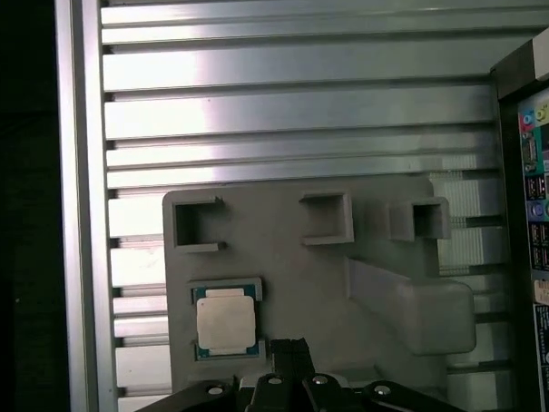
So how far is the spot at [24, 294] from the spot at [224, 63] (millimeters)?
Around 1139 mm, point to point.
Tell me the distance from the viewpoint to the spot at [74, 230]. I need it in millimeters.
Around 285 mm.
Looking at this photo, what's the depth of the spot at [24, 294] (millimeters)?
The depth is 1081 mm.
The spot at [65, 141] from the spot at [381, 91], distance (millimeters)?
Approximately 263 mm.
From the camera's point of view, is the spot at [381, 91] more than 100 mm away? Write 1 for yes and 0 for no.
1
